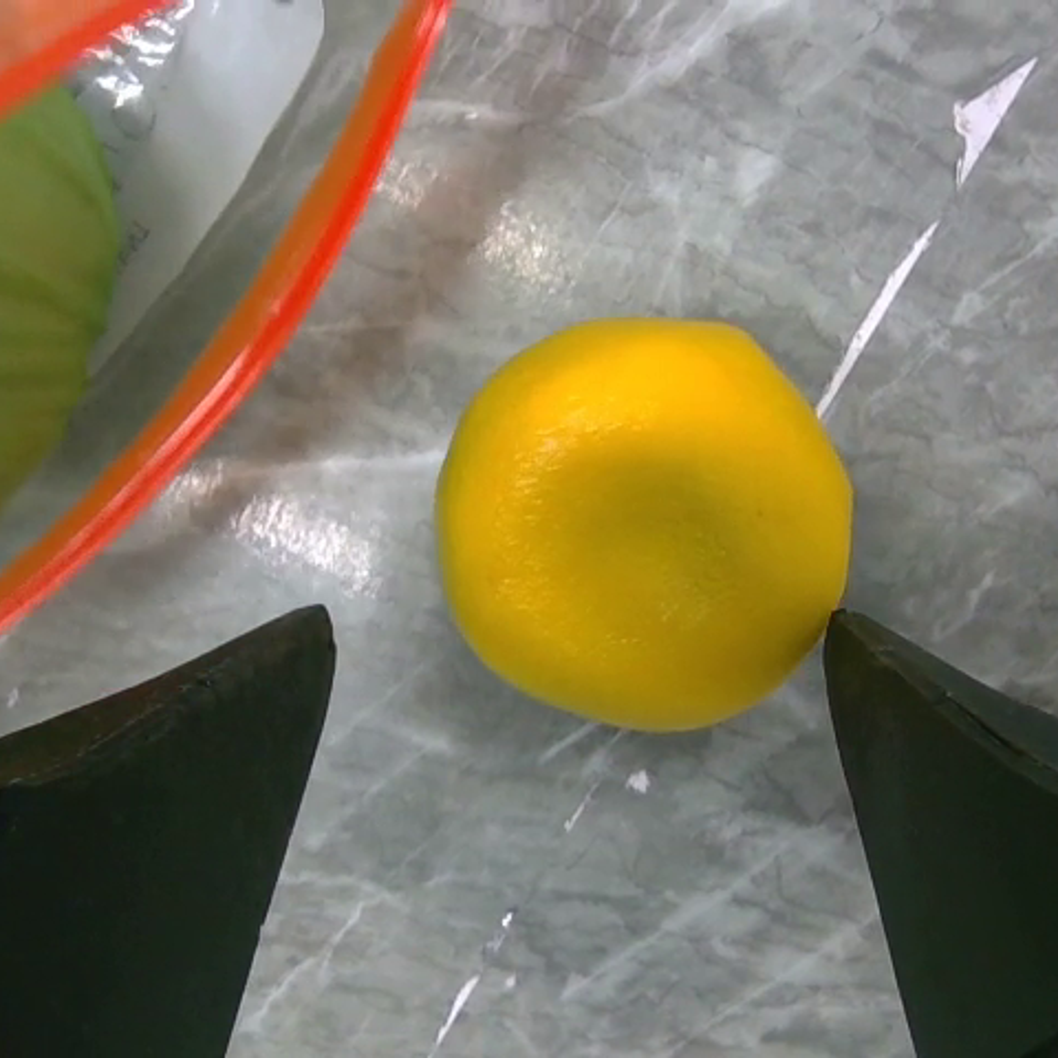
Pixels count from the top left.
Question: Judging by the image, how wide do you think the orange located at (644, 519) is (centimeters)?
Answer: 7.5

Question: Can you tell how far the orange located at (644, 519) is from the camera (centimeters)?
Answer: 14.8

